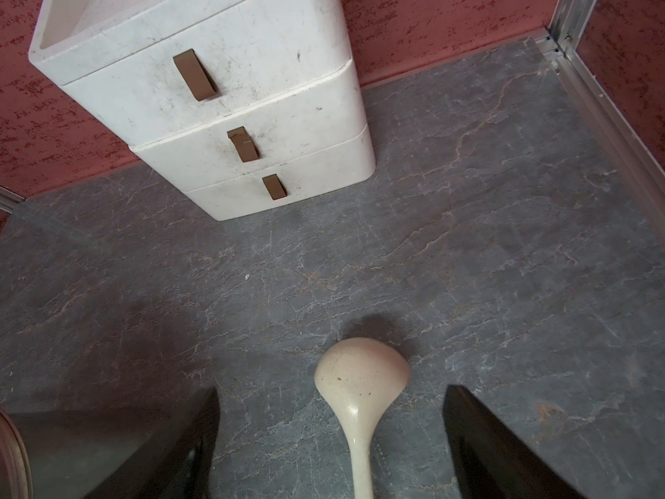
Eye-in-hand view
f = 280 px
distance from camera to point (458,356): 28.1 centimetres.
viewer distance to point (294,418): 30.1 centimetres.
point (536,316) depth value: 27.5 centimetres.
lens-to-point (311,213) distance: 39.7 centimetres.
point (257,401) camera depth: 31.8 centimetres.
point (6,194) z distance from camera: 65.0 centimetres.
